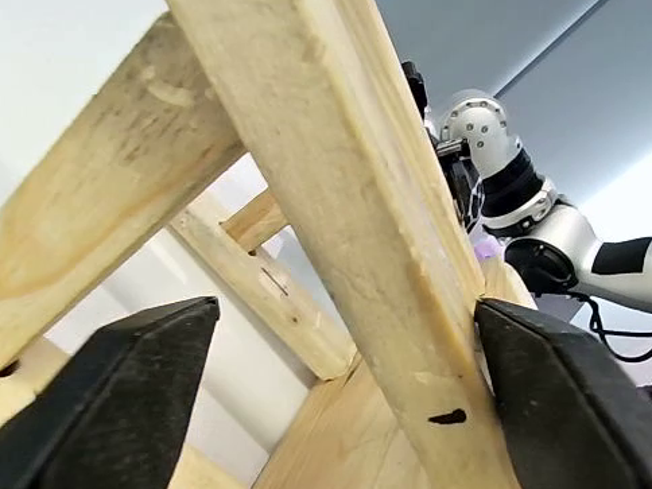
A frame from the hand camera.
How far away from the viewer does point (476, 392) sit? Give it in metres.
0.080 metres

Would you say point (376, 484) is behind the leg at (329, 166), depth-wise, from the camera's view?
Yes

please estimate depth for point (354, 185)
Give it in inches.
3.0 inches

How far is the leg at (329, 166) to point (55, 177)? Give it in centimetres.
7.9 centimetres

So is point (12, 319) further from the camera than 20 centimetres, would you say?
No

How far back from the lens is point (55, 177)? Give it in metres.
0.112 metres

